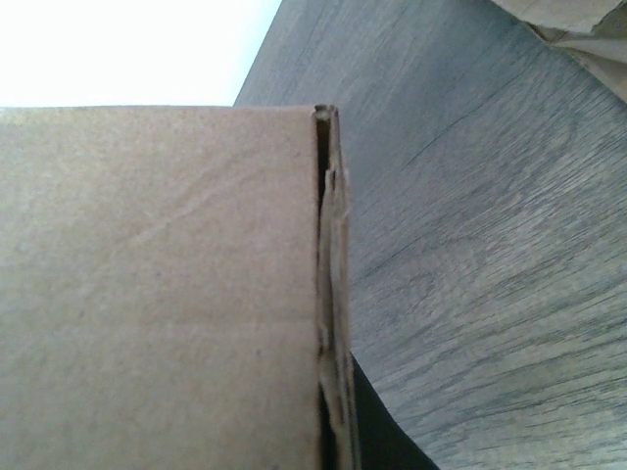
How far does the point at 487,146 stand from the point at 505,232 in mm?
45

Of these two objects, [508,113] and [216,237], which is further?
[508,113]

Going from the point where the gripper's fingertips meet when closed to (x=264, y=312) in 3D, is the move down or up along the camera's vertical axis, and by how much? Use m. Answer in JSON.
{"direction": "up", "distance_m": 0.023}

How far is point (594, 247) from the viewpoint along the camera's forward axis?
0.151 meters

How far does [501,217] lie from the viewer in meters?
0.183

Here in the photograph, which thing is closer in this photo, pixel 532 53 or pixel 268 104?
pixel 532 53

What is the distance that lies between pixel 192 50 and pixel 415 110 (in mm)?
321

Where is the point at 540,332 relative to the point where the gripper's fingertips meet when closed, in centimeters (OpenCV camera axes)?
(9.8, 0.8, 7.0)

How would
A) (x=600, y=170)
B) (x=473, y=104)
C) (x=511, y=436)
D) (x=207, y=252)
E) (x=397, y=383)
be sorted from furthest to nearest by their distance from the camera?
(x=397, y=383)
(x=473, y=104)
(x=511, y=436)
(x=600, y=170)
(x=207, y=252)

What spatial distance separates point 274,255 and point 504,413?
0.557 feet

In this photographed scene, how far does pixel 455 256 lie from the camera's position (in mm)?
203

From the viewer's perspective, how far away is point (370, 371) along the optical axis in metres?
0.250

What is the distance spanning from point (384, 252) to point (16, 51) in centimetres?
42.2

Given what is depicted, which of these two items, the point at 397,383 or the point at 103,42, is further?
the point at 103,42

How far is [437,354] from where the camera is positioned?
8.19 inches

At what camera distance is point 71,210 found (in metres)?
0.066

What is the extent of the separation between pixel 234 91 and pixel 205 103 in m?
0.042

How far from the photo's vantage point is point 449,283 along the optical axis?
0.672 feet

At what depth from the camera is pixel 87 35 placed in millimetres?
392

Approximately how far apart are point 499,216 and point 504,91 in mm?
62

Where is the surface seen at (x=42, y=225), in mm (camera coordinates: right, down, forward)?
(-46, -2, 65)

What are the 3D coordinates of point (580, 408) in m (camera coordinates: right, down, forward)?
(0.108, 0.070, 0.151)

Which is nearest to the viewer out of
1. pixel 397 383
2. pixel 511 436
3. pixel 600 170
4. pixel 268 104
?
pixel 600 170

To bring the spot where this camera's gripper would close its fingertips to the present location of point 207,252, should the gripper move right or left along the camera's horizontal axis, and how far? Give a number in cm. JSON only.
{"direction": "left", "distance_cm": 1.8}

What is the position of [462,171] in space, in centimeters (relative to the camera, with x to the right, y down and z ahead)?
(8.0, -3.4, 20.2)

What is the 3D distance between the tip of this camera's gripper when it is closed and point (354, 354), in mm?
178

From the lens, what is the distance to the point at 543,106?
170mm
